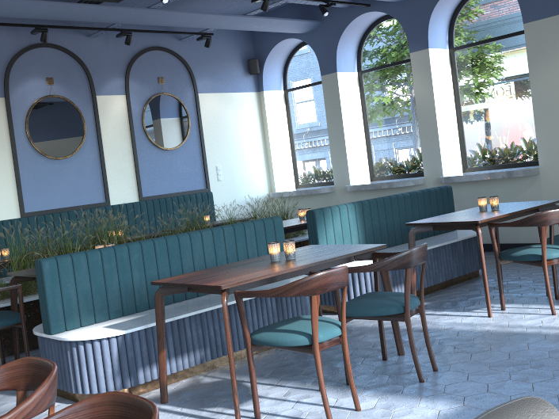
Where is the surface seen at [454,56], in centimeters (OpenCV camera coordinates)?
(235, -206, 957)

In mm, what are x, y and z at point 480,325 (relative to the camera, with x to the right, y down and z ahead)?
(1498, 864, 5369)

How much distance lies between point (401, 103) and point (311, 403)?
22.9 ft

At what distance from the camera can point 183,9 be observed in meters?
10.4

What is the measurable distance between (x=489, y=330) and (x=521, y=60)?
16.0 feet

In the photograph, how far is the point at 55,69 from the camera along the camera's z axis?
30.0 feet

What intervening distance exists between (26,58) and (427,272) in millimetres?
5739

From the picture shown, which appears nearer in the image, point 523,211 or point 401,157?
point 523,211

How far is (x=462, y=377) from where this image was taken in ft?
13.7

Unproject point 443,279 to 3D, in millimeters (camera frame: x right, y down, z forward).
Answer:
(1567, 669, 6870)

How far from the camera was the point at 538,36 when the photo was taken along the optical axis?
324 inches

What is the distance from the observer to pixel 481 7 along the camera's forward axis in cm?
922

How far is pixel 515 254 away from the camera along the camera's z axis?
220 inches

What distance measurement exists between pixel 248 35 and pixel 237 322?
24.5 ft

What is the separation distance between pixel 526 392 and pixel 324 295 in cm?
271

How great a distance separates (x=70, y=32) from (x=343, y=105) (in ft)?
13.2

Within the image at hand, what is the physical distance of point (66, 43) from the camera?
9.27m

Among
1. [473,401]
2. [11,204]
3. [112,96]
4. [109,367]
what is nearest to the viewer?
[473,401]

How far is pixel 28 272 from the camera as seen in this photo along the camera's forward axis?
5.67m

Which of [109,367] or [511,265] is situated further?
[511,265]

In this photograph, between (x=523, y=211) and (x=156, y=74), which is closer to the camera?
(x=523, y=211)

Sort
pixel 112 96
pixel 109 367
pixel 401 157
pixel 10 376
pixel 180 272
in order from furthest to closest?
pixel 401 157, pixel 112 96, pixel 180 272, pixel 109 367, pixel 10 376

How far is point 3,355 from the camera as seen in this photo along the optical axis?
5.75m
